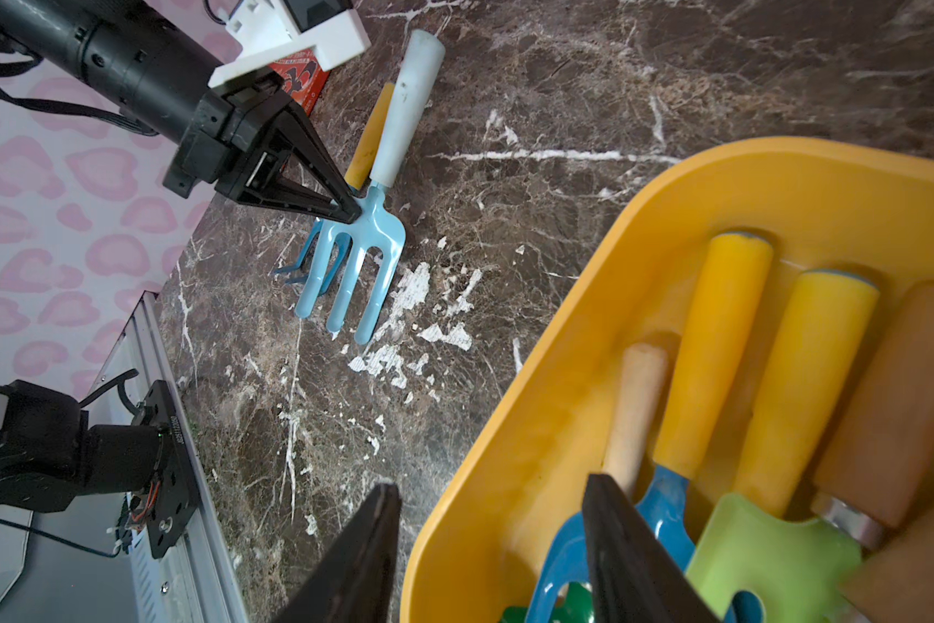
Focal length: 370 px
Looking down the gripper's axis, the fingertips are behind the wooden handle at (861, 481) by 2.4 cm.
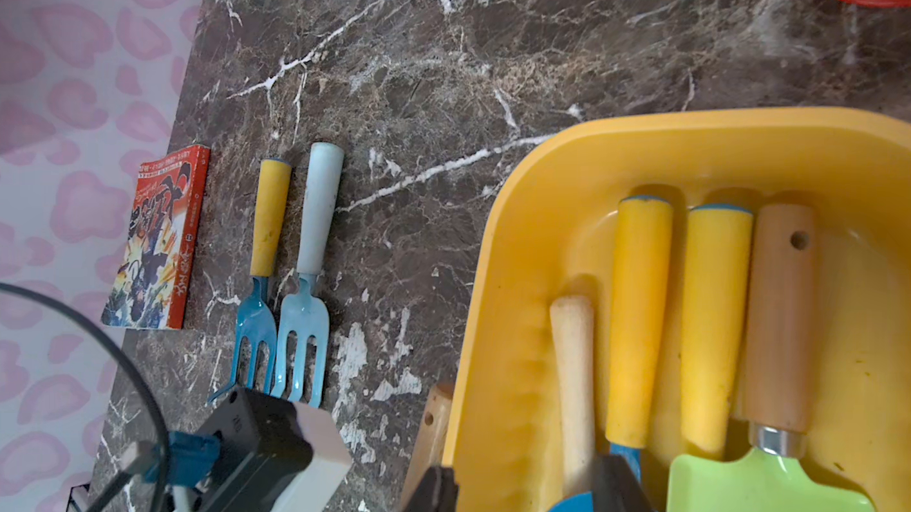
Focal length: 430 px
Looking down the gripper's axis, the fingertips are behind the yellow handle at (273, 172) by 31.8 cm.
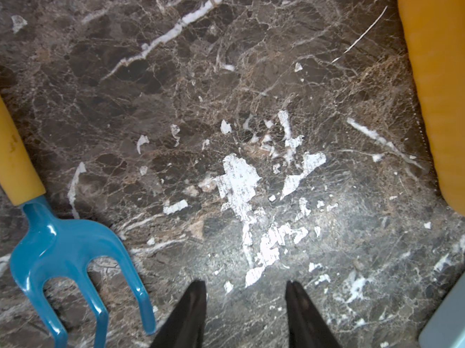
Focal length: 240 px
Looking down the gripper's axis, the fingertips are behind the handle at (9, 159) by 6.6 cm.
